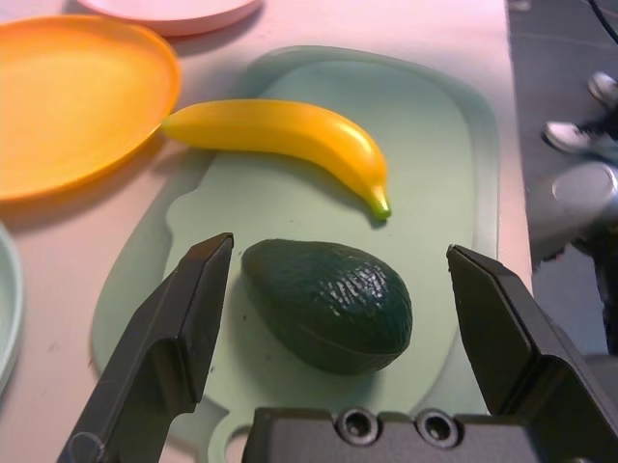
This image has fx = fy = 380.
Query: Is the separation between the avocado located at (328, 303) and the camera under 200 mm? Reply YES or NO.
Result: YES
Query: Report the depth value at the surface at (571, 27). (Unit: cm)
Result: 184.6 cm
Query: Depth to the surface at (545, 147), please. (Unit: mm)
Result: 1401 mm
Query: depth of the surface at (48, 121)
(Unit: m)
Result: 0.292 m
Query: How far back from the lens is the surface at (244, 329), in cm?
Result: 21.1 cm
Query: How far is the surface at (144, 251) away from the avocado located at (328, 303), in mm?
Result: 136 mm
